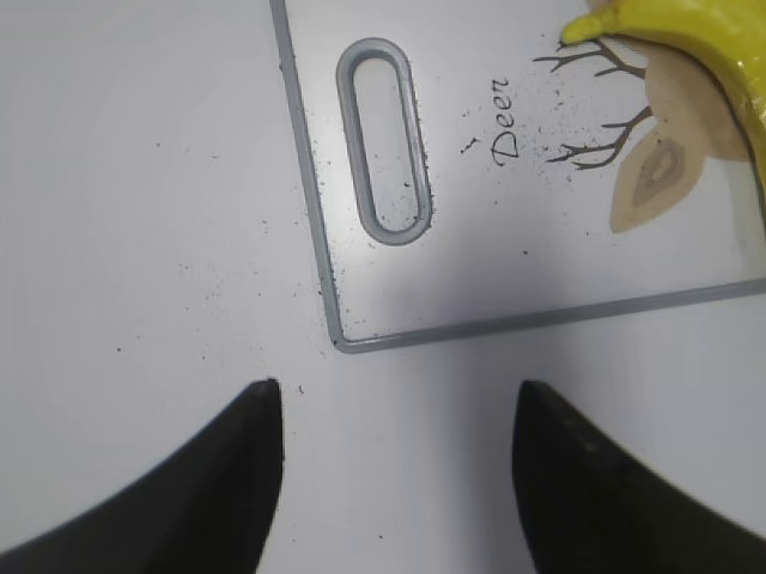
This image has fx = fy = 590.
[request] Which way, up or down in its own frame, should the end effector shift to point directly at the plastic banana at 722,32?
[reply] up
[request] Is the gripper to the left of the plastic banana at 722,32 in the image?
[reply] yes
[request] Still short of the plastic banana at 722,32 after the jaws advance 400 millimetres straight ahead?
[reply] no
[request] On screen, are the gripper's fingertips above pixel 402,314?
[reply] no
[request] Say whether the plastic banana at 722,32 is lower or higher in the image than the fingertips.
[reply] higher
